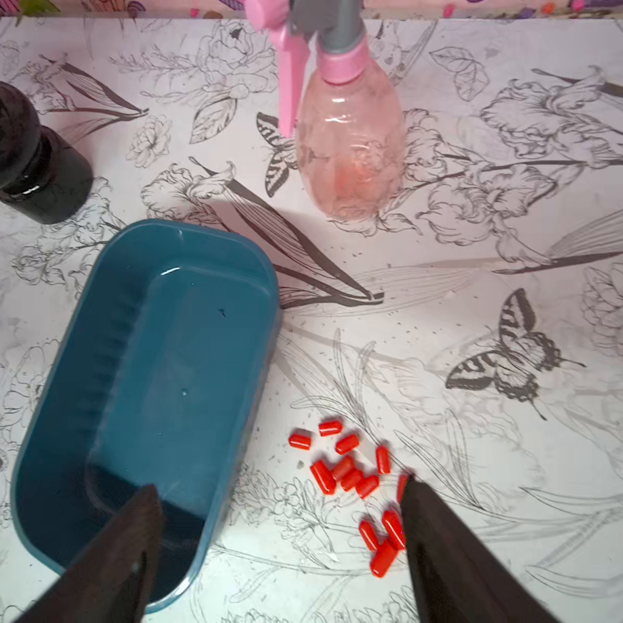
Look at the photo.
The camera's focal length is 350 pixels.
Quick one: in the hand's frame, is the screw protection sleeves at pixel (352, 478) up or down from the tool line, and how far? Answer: 0.135 m down
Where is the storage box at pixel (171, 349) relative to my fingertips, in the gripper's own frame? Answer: 0.107 m left, then 0.094 m down, then 0.214 m forward
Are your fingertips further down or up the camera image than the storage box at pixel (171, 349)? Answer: down
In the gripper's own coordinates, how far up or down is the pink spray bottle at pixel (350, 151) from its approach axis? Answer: 0.068 m up
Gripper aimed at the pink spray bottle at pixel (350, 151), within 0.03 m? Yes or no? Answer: no
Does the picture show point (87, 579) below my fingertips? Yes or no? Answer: yes
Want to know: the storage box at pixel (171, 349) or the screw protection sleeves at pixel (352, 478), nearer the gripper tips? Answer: the screw protection sleeves
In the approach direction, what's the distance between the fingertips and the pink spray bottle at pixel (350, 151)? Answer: about 0.203 m
